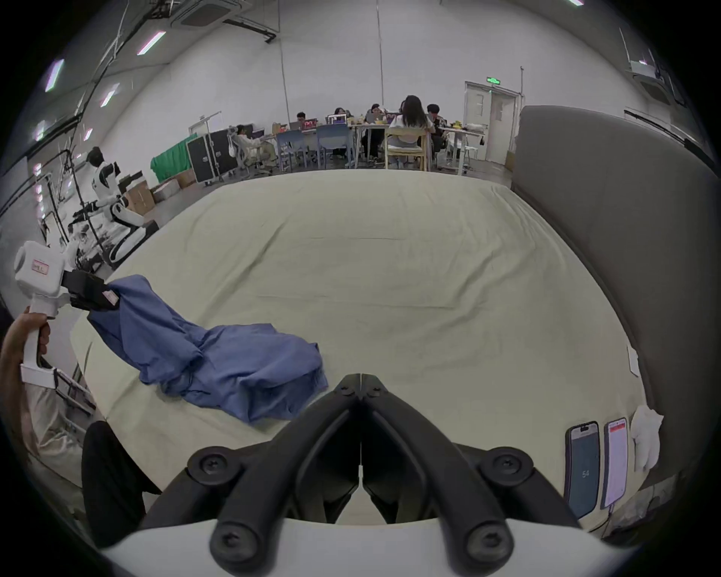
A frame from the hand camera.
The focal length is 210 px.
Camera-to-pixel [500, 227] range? 588 millimetres
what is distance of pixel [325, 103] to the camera 4240 millimetres
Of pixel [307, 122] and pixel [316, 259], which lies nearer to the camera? Pixel [316, 259]
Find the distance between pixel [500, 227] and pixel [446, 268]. 343 millimetres
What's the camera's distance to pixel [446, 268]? 447 millimetres
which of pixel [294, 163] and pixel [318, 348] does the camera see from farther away Pixel [294, 163]
